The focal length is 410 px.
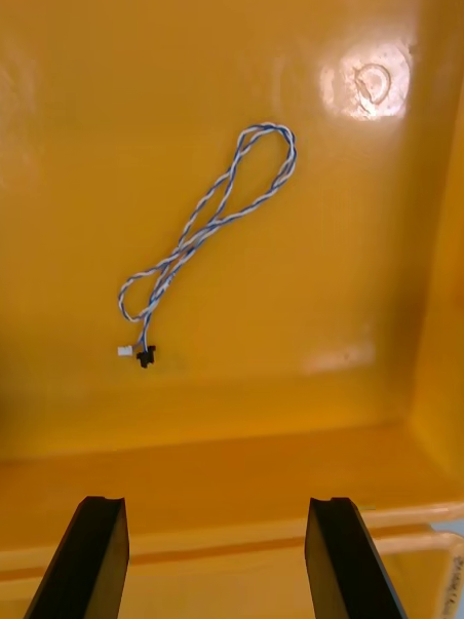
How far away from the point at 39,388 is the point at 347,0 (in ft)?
0.868

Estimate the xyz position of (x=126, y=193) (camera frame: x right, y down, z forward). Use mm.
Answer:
(-54, -60, 208)

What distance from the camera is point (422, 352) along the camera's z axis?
0.265 m

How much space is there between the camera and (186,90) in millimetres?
193

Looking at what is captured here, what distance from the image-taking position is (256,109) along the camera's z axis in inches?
7.86

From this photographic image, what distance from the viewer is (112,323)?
235 millimetres

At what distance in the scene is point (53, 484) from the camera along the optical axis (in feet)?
0.826

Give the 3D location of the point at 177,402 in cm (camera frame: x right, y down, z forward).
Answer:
(-3.6, 6.1, 26.2)

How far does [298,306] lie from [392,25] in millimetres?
147

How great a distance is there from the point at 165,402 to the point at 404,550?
16.8 cm

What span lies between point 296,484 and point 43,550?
0.148m

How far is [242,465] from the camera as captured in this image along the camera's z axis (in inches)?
10.38

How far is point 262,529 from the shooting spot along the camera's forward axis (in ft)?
0.738

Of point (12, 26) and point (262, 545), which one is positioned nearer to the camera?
point (12, 26)

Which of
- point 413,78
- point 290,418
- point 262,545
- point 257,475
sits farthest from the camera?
point 290,418

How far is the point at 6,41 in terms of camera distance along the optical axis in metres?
0.177

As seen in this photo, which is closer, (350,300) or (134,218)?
(134,218)

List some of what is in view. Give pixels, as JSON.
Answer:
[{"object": "blue-and-white cable", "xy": [213, 226]}]
